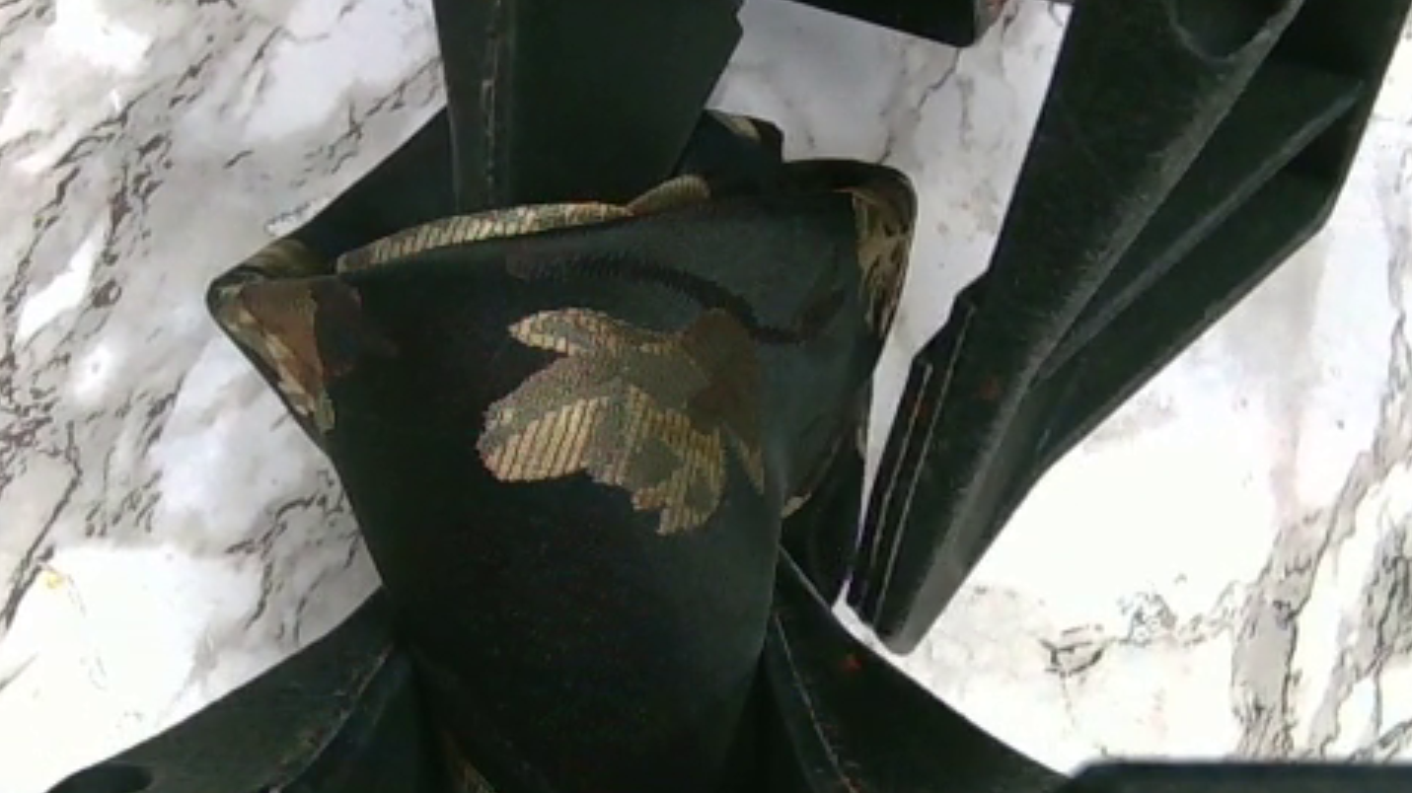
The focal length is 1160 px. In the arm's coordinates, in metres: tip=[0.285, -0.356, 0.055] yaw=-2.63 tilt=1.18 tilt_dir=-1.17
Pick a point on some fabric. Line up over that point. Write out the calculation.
Fabric: at (578, 406)
Spot straight below the gripper: (605, 566)
Gap right in the image ≈ -0.016 m
Gap up in the image ≈ 0.003 m
Image right, in the arm's axes = (cos(yaw), sin(yaw)) = (cos(-2.63), sin(-2.63)) = (-0.872, -0.490)
Image up, in the arm's axes = (-sin(yaw), cos(yaw)) = (0.490, -0.872)
Move = gap right * image right + gap up * image up = -0.016 * (-0.872, -0.490) + 0.003 * (0.490, -0.872) = (0.015, 0.005) m
Goal = tip + move = (0.285, -0.356) + (0.015, 0.005) = (0.300, -0.351) m
Distance to move = sqrt(0.015^2 + 0.005^2) = 0.016 m
Lined up to begin with (within 0.02 m)? 0.016 < 0.02, so yes
